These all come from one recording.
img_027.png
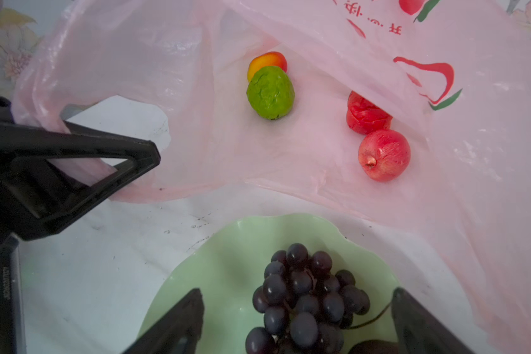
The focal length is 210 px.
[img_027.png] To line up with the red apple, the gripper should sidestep right.
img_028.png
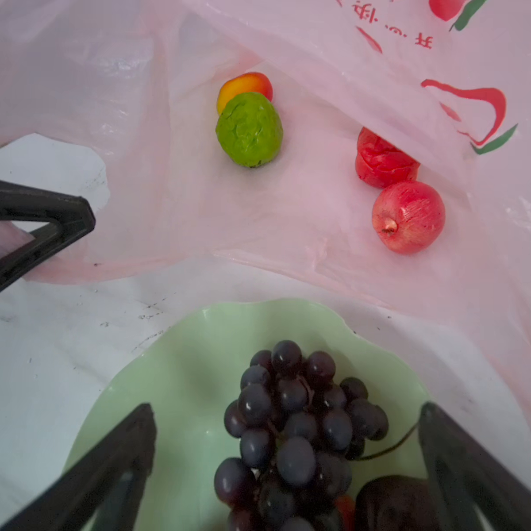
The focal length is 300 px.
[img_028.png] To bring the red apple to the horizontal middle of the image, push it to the left.
